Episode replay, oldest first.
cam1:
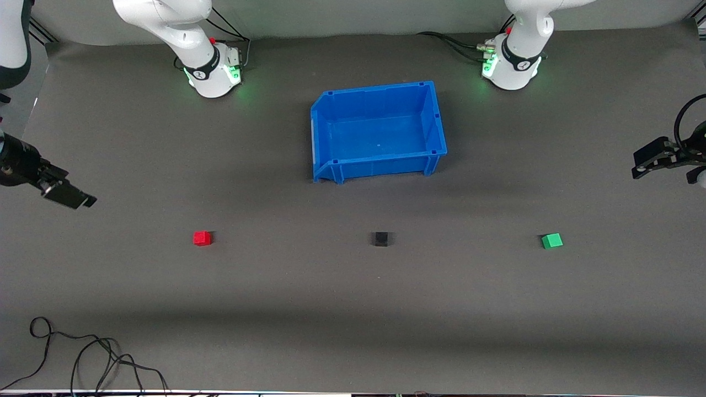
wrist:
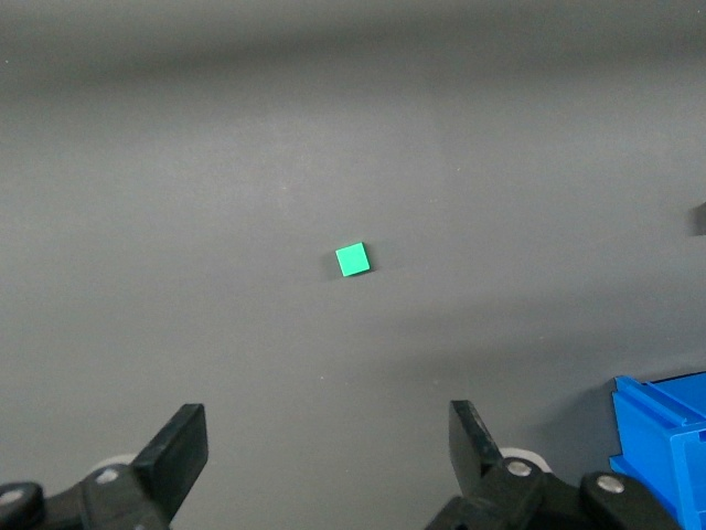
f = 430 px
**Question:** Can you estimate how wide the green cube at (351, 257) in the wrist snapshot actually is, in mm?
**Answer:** 40

